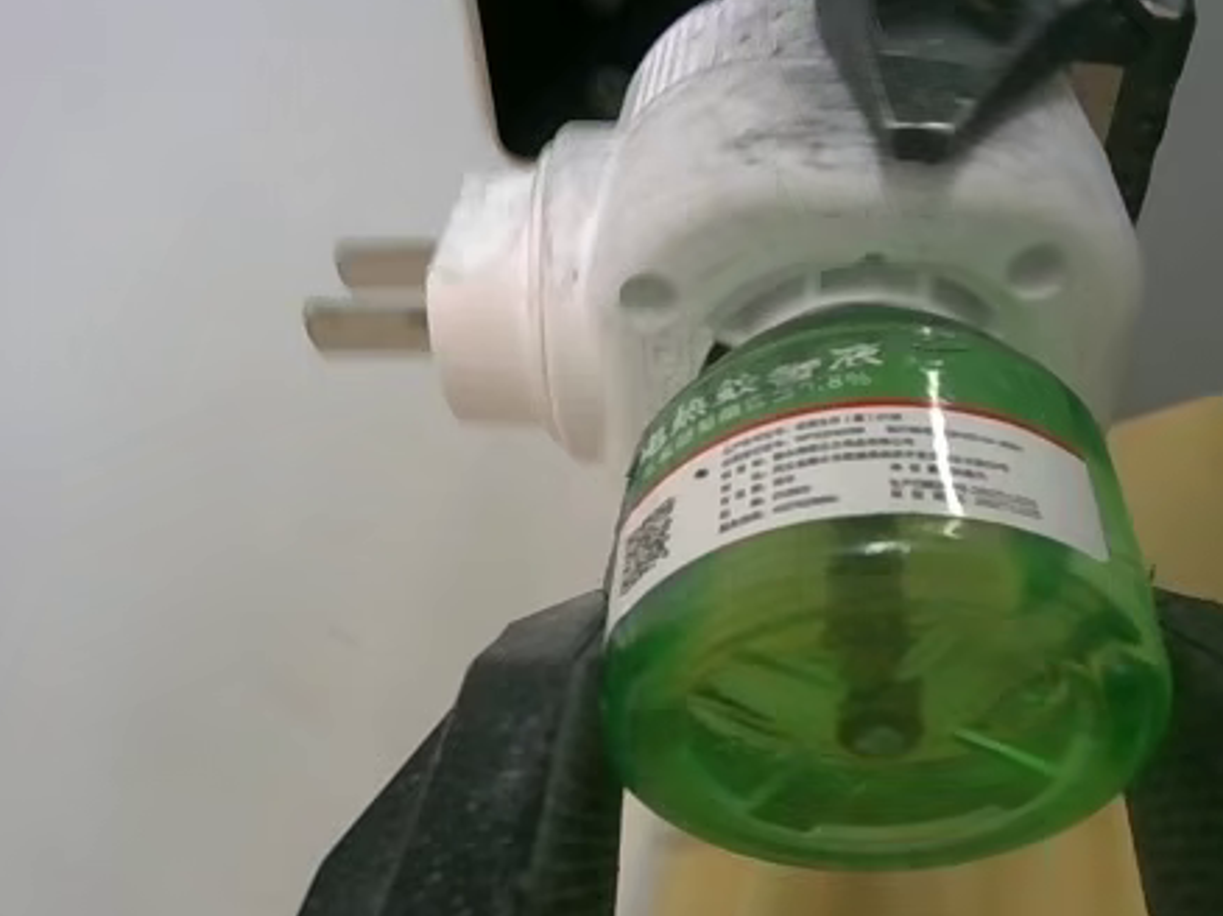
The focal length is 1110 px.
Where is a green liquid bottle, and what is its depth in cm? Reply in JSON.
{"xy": [883, 657], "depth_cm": 7.5}
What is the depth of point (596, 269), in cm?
10.2
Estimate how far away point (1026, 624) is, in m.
0.073
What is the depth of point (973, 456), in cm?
7.4
